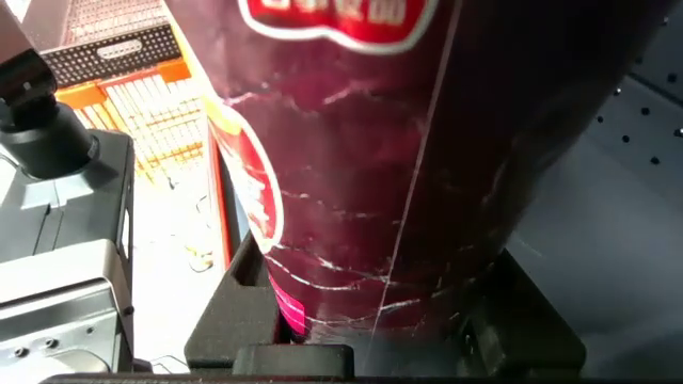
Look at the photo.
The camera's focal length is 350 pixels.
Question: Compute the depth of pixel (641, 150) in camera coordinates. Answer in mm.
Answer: about 246 millimetres

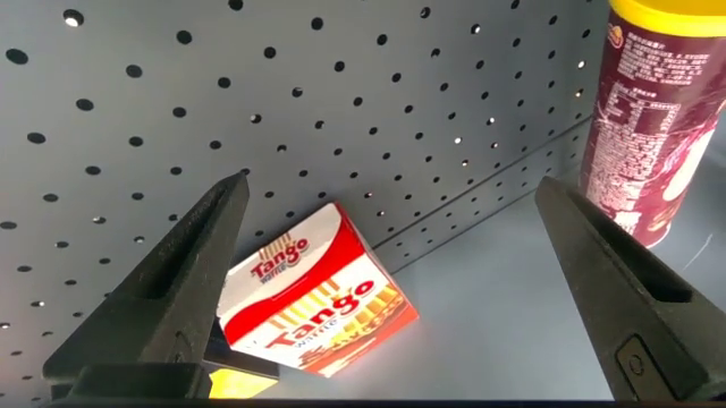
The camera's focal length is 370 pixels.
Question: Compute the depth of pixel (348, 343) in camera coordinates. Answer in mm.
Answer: about 294 millimetres

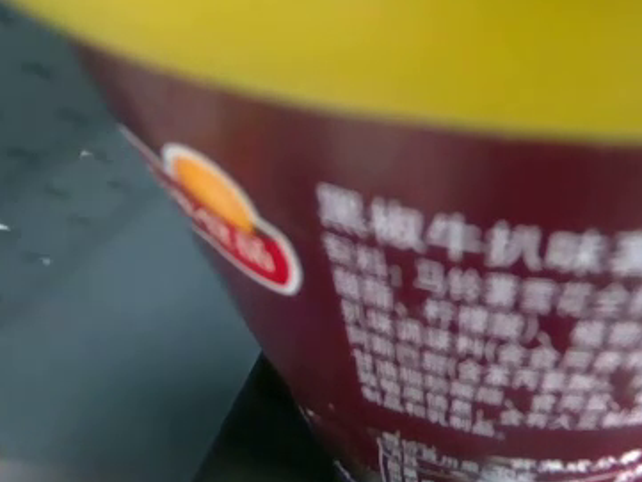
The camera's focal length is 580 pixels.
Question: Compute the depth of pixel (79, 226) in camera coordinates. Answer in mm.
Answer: about 297 millimetres

